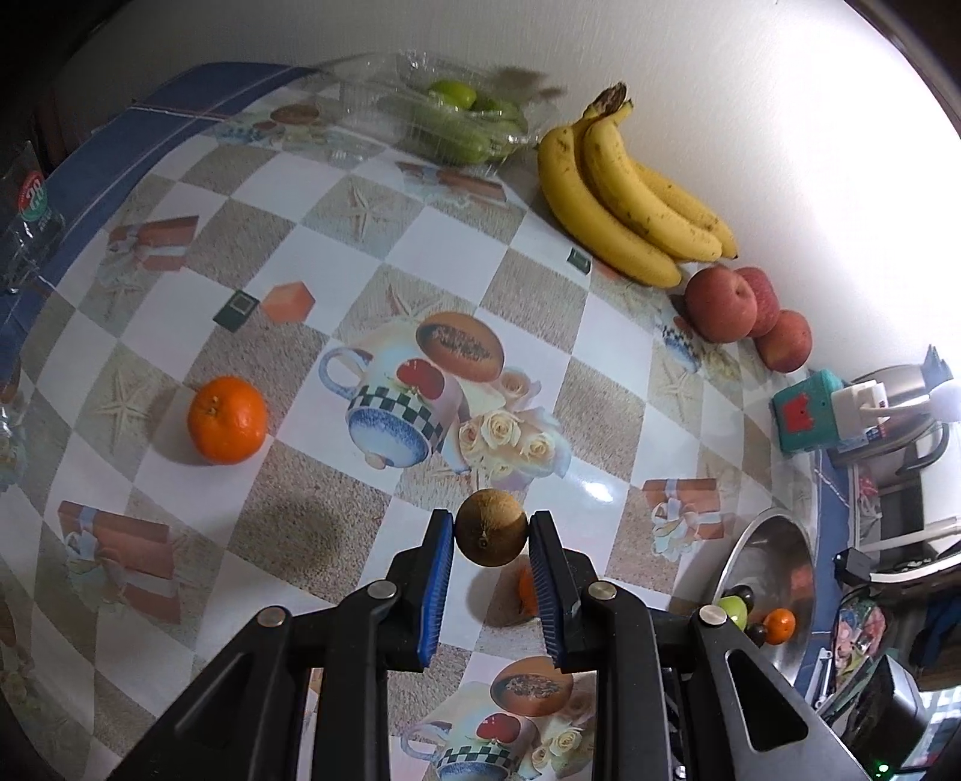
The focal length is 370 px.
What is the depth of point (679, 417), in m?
0.256
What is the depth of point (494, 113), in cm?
23.0
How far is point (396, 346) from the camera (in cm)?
19.4
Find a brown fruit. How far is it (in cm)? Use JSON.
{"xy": [492, 521], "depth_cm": 11.3}
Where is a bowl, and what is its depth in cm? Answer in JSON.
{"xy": [769, 560], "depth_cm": 26.2}
